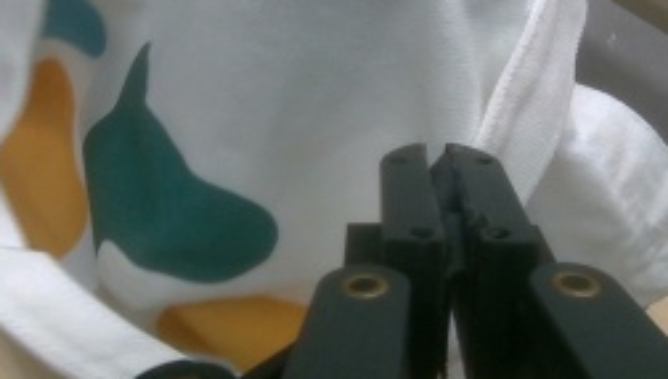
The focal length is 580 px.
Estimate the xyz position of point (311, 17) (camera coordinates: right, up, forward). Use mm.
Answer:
(-5, 44, 144)

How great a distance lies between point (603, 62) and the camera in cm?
179.5

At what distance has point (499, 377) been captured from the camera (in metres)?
0.079

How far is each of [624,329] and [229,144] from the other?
12.8cm

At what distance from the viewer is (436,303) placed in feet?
0.257

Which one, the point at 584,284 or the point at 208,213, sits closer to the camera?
the point at 584,284

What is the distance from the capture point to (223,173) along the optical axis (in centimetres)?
17.4

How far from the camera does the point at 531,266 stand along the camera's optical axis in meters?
0.074

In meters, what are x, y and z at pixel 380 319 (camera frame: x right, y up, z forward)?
(0.005, -0.014, 0.065)

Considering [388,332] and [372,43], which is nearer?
[388,332]

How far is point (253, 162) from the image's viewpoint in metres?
0.168

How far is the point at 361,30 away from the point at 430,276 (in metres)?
0.081

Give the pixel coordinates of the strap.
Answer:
[528,59]

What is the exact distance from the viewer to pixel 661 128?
1.607 m

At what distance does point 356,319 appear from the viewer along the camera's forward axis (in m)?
0.065

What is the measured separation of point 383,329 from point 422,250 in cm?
1.7

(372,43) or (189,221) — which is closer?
(372,43)
